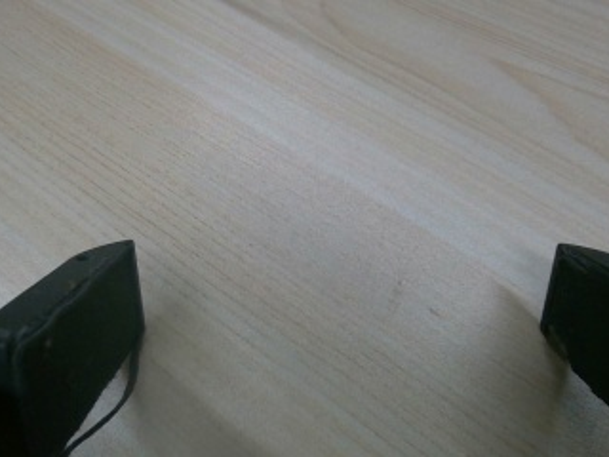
Prompt: Say whether pixel (455,193) is located less than 7 inches from the camera that shot this. Write 1 for yes and 0 for no.
Response: 1

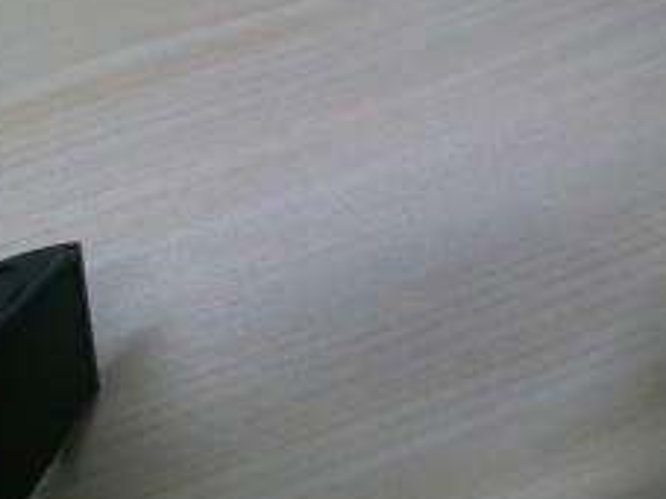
Prompt: Say whether pixel (374,309) is located less than 5.9 inches from the camera that shot this. Write 1 for yes and 0 for no.
Response: 1

